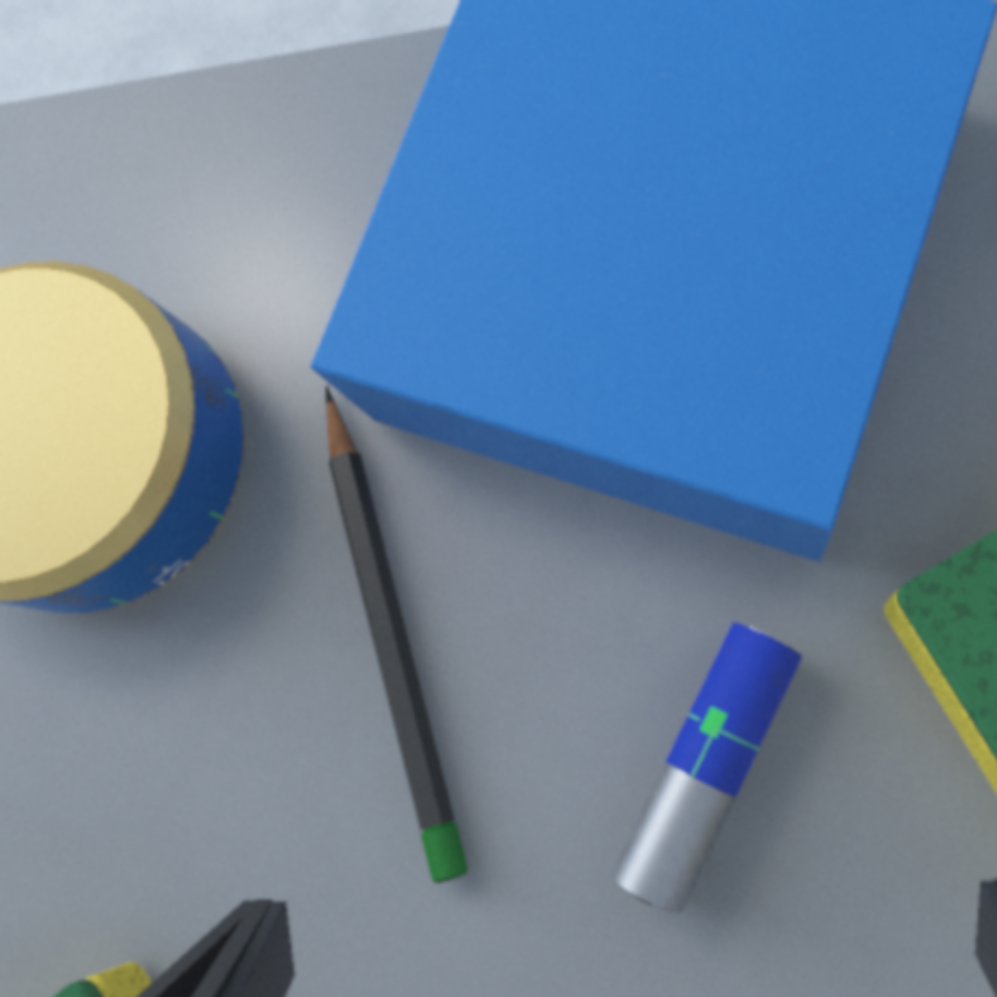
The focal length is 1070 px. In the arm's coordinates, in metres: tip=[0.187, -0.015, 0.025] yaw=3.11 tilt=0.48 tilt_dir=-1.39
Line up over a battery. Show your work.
Battery: pixel (705, 769)
Spot straight below the gripper: (679, 854)
Offset right in the image: about 0.006 m
Offset up in the image: about 0.018 m
Image right, in the arm's axes = (cos(yaw), sin(yaw)) = (cos(3.11), sin(3.11)) = (-1.000, 0.032)
Image up, in the arm's axes = (-sin(yaw), cos(yaw)) = (-0.032, -1.000)
Move = offset right * image right + offset up * image up = 0.006 * (-1.000, 0.032) + 0.018 * (-0.032, -1.000) = (-0.007, -0.018) m
Target = tip + move = (0.187, -0.015) + (-0.007, -0.018) = (0.180, -0.033) m
Distance to move = sqrt((-0.007)^2 + (-0.018)^2) = 0.019 m
Lined up before the move (within 0.02 m)? 0.019 < 0.02, so yes
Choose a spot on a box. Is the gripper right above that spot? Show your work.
Box: pixel (659, 245)
Spot straight below the gripper: (679, 854)
Offset right in the image: about 0.002 m
Offset up in the image: about 0.133 m
Image right, in the arm's axes = (cos(yaw), sin(yaw)) = (cos(3.11), sin(3.11)) = (-1.000, 0.032)
Image up, in the arm's axes = (-sin(yaw), cos(yaw)) = (-0.032, -1.000)
Move = offset right * image right + offset up * image up = 0.002 * (-1.000, 0.032) + 0.133 * (-0.032, -1.000) = (-0.006, -0.133) m
Target = tip + move = (0.187, -0.015) + (-0.006, -0.133) = (0.181, -0.148) m
Distance to move = sqrt((-0.006)^2 + (-0.133)^2) = 0.133 m
Lined up (within 0.02 m)? 0.133 >= 0.02, so no
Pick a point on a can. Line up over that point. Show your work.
Can: pixel (83, 439)
Spot straight below the gripper: (679, 854)
Offset right in the image: about -0.136 m
Offset up in the image: about 0.098 m
Image right, in the arm's axes = (cos(yaw), sin(yaw)) = (cos(3.11), sin(3.11)) = (-1.000, 0.032)
Image up, in the arm's axes = (-sin(yaw), cos(yaw)) = (-0.032, -1.000)
Move = offset right * image right + offset up * image up = -0.136 * (-1.000, 0.032) + 0.098 * (-0.032, -1.000) = (0.133, -0.102) m
Target = tip + move = (0.187, -0.015) + (0.133, -0.102) = (0.320, -0.117) m
Distance to move = sqrt(0.133^2 + (-0.102)^2) = 0.168 m
Lined up before the move (within 0.02 m)? 0.168 >= 0.02, so no
